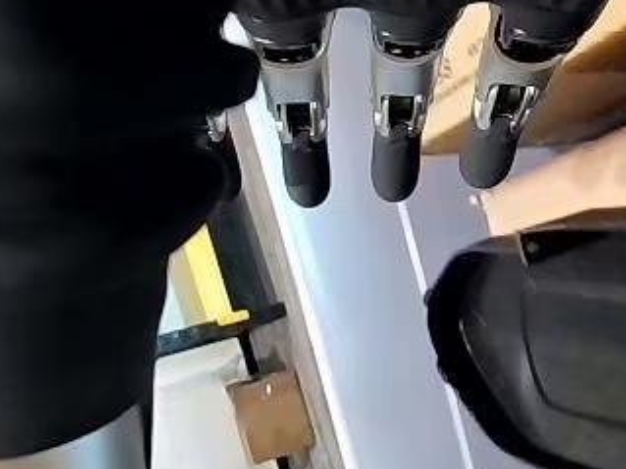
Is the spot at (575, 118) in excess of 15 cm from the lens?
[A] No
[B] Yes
B
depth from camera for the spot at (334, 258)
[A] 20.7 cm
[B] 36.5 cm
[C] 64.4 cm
B
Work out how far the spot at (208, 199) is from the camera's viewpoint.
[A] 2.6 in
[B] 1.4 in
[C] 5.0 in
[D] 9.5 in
A
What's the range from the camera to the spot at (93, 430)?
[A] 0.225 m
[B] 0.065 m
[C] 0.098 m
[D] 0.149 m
B
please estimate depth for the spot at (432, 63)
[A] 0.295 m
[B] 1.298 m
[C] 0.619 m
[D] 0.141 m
D
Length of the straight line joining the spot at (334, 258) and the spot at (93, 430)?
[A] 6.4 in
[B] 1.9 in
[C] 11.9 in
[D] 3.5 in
C
